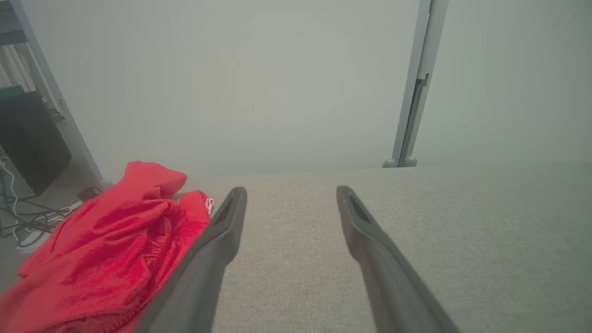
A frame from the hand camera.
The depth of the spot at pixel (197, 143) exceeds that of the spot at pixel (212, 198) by 31 centimetres.
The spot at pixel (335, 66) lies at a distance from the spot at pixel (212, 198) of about 47 centimetres.
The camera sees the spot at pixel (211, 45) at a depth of 57 centimetres.
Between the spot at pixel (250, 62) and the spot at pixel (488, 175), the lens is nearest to the spot at pixel (488, 175).
